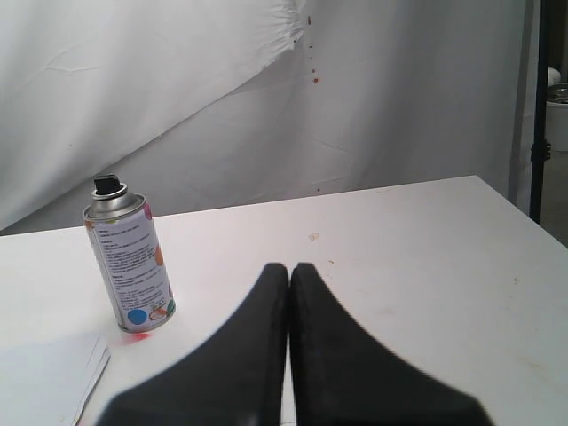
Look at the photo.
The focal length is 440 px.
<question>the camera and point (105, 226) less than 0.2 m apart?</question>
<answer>no</answer>
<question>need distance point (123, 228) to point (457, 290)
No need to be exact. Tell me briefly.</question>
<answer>I'd say 0.33 m.</answer>
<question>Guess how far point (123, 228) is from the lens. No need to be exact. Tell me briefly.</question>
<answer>Point (123, 228) sits about 0.41 m away.</answer>
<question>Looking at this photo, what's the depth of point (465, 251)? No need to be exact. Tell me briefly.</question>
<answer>Close to 0.51 m.</answer>
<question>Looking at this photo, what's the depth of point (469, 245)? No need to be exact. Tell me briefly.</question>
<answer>Roughly 0.52 m.</answer>
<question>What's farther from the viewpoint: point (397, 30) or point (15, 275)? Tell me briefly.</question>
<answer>That would be point (397, 30).</answer>
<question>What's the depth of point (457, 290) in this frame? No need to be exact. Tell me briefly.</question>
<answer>It's 0.45 m away.</answer>
